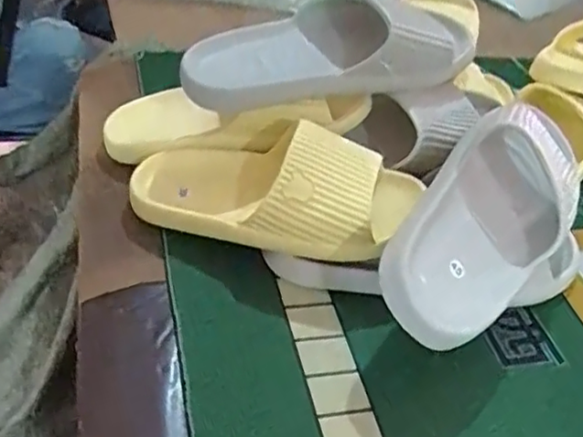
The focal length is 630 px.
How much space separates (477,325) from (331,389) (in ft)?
0.353

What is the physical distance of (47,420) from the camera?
65.8 cm

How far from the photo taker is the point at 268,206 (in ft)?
1.568

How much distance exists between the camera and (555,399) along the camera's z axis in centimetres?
46.2

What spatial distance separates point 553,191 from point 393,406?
0.637 ft

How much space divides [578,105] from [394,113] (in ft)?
0.681

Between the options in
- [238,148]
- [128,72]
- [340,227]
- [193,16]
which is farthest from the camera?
[193,16]

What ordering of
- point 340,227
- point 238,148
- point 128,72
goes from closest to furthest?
1. point 340,227
2. point 238,148
3. point 128,72

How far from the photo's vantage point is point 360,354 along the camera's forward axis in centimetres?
46.8

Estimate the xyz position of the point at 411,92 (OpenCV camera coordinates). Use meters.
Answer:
(0.109, -0.115, 0.580)

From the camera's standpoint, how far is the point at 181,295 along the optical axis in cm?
49.0

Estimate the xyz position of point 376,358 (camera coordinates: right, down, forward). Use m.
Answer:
(0.062, 0.103, 0.468)

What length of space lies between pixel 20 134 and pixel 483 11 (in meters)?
0.771

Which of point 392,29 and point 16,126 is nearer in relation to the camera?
point 392,29

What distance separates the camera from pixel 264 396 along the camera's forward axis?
0.431m

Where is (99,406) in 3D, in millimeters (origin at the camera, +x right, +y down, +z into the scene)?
(-127, 125, 412)

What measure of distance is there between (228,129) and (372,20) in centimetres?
15.0

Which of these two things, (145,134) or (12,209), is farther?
(12,209)

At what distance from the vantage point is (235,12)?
97.5cm

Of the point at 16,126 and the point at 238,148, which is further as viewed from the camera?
the point at 16,126

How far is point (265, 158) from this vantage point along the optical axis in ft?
1.774

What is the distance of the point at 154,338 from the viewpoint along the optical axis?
1.470 feet

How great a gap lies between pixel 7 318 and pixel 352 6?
491 millimetres
